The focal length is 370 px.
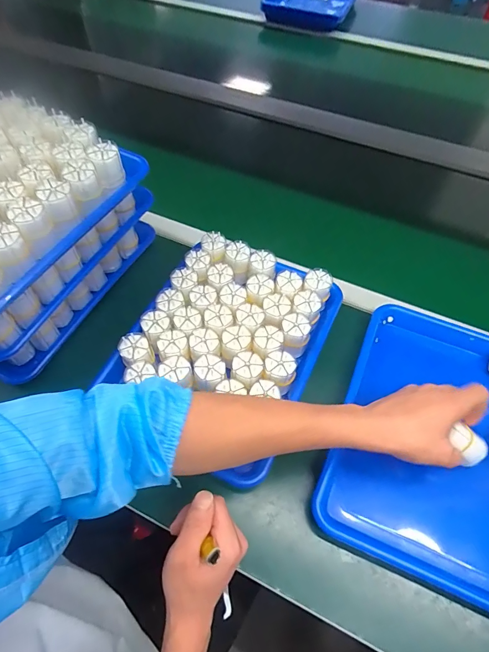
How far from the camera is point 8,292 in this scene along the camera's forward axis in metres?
0.377

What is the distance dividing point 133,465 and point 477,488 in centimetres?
41.0

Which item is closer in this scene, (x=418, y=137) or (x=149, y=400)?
(x=149, y=400)

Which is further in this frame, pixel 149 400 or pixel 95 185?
pixel 95 185

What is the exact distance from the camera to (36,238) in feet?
1.314

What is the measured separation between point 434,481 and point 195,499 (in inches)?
12.53

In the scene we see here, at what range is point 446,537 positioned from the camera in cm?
43.2

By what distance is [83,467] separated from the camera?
263mm

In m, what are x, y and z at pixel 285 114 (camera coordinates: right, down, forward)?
(0.098, -0.526, 0.990)

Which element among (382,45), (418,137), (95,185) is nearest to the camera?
(95,185)

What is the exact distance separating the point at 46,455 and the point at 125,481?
68mm

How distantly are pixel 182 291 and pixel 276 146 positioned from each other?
0.774 meters

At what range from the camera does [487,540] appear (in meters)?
0.413

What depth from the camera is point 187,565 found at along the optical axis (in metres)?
0.308

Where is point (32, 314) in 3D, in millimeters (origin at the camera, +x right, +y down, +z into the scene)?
(-262, -12, 442)

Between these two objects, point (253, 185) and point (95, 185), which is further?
point (253, 185)

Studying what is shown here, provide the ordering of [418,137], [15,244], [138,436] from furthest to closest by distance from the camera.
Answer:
[418,137] > [15,244] > [138,436]

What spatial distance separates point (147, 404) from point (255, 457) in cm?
12.1

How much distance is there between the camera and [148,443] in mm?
291

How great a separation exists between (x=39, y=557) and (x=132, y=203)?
0.452m

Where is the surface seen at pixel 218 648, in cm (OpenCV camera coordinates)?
(-3.7, 45.1, 47.0)

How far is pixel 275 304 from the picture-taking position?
50.5cm

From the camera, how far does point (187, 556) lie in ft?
1.020
